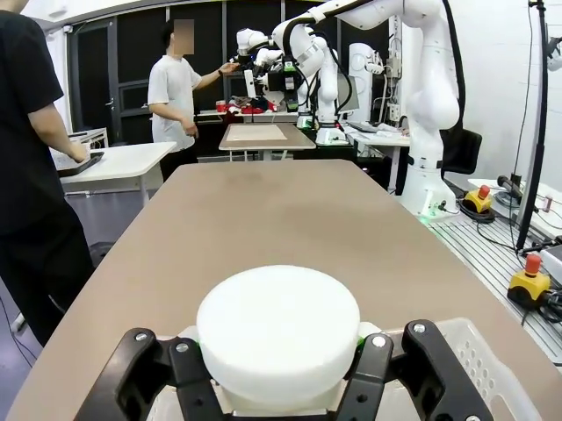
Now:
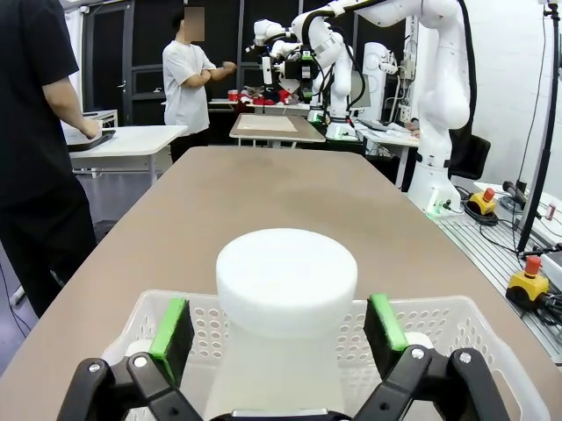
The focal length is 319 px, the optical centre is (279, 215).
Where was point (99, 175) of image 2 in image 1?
[93, 195]
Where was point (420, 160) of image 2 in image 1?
[411, 162]
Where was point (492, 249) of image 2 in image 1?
[490, 248]
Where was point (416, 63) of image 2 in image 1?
[402, 61]
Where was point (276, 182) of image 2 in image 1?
[266, 199]
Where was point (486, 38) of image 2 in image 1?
[471, 30]
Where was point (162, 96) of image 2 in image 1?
[149, 112]
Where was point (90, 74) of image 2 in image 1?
[77, 94]
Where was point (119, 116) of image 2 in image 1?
[109, 133]
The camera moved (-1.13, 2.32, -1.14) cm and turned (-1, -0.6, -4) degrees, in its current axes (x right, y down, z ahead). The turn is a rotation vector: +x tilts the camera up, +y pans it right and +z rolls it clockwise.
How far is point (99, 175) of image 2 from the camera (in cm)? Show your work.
In image 1: (93, 195)
Lens distortion: too large to triangulate
Depth by eye ~ 345.0 cm
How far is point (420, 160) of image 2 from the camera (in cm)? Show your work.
In image 1: (411, 162)
Lens distortion: too large to triangulate
Depth by eye ~ 92.5 cm
